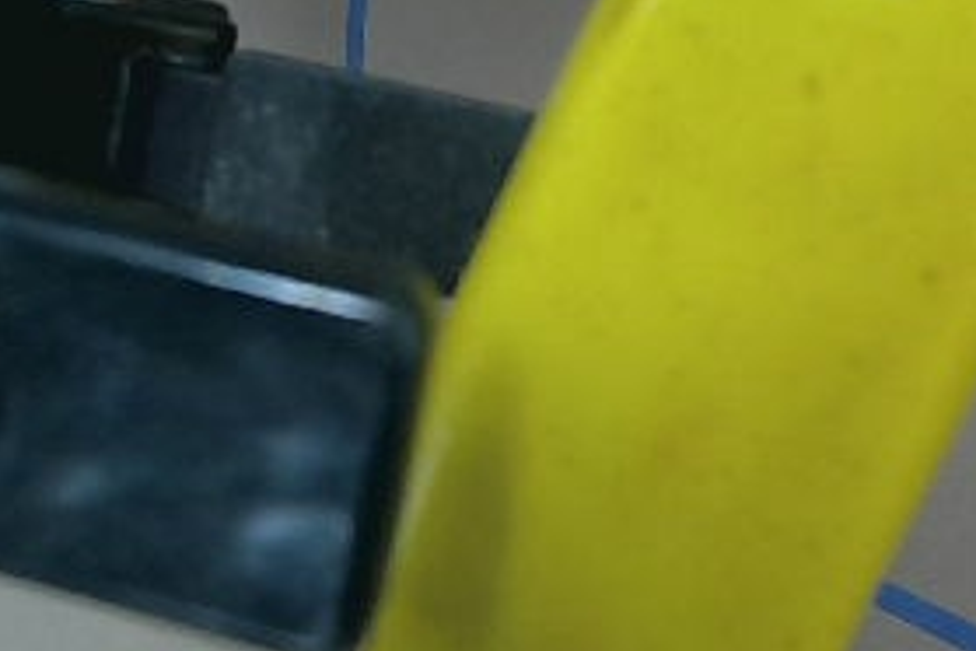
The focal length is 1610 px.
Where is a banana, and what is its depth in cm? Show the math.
Location: (746, 281)
Edge pixels: (492, 230), (958, 421)
Span in pixels = sqrt((958 - 492)^2 + (421 - 230)^2) = 504 px
True span: about 3.3 cm
Distance = focal length * true span / span in pixels = 1610 * 3.3 / 504 = 10.5 cm
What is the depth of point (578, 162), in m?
0.11
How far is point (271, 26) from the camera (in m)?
0.67
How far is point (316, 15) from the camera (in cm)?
64.4
